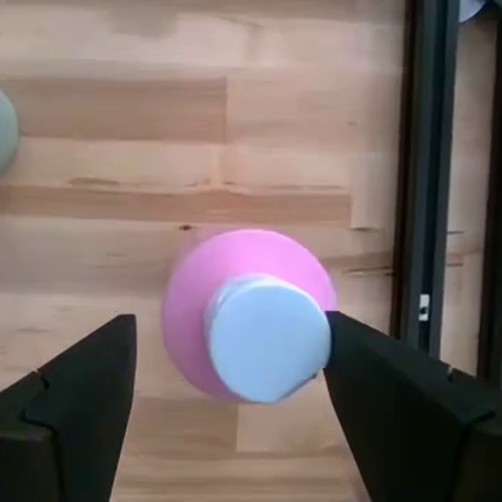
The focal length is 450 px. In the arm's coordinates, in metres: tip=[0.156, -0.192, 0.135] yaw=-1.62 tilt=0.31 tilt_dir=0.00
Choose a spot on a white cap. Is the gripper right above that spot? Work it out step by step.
White cap: pixel (269, 342)
Going straight down, the gripper lands at: (237, 327)
Offset right in the picture ≈ 0.005 m
Offset up in the picture ≈ 0.000 m
Picture right, in the arm's axes = (cos(yaw), sin(yaw)) = (cos(-1.62), sin(-1.62)) = (-0.049, -0.999)
Picture up, in the arm's axes = (-sin(yaw), cos(yaw)) = (0.999, -0.049)
Move = offset right * picture right + offset up * picture up = 0.005 * (-0.049, -0.999) + 0.000 * (0.999, -0.049) = (0.000, -0.005) m
Target = tip + move = (0.156, -0.192) + (0.000, -0.005) = (0.156, -0.197) m
Distance to move = sqrt(0.000^2 + (-0.005)^2) = 0.005 m
Lined up (within 0.02 m)? 0.005 < 0.02, so yes
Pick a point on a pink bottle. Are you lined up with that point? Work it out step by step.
Pink bottle: pixel (250, 294)
Going straight down, the gripper lands at: (237, 327)
Offset right in the picture ≈ 0.002 m
Offset up in the picture ≈ 0.010 m
Picture right, in the arm's axes = (cos(yaw), sin(yaw)) = (cos(-1.62), sin(-1.62)) = (-0.049, -0.999)
Picture up, in the arm's axes = (-sin(yaw), cos(yaw)) = (0.999, -0.049)
Move = offset right * picture right + offset up * picture up = 0.002 * (-0.049, -0.999) + 0.010 * (0.999, -0.049) = (0.010, -0.002) m
Target = tip + move = (0.156, -0.192) + (0.010, -0.002) = (0.166, -0.194) m
Distance to move = sqrt(0.010^2 + (-0.002)^2) = 0.010 m
Lined up (within 0.02 m)? 0.010 < 0.02, so yes
